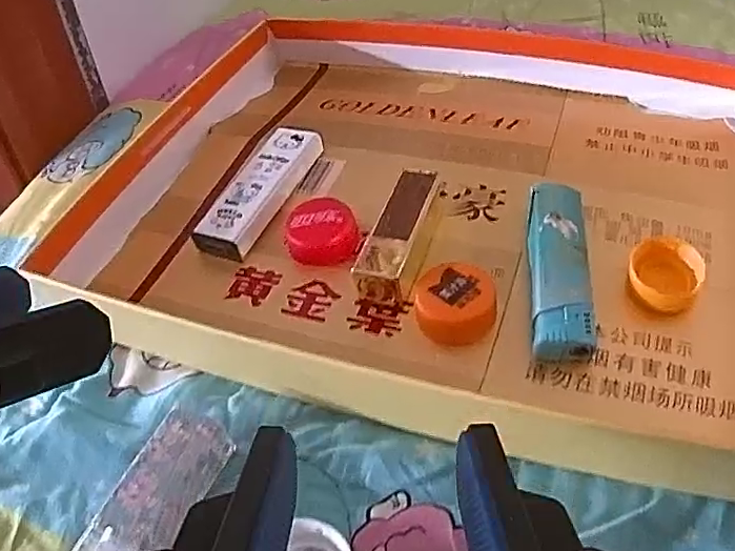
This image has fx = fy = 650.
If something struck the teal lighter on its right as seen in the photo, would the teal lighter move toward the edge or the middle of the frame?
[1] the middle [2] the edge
1
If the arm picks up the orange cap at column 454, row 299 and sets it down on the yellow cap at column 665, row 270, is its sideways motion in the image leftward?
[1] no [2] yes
1
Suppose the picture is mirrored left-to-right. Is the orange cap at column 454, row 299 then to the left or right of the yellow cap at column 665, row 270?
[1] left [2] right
2
